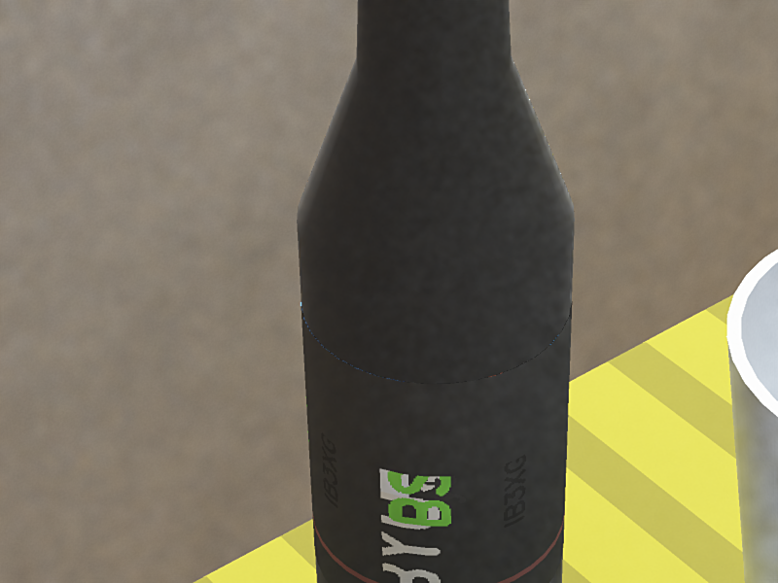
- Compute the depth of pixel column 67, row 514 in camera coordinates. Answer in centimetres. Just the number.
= 96.4
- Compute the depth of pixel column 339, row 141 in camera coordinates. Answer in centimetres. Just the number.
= 49.4
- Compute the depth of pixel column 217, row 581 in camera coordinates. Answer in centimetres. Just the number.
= 62.2
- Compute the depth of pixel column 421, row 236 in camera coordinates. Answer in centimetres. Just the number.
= 48.7
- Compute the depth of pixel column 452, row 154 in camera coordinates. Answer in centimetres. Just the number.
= 48.2
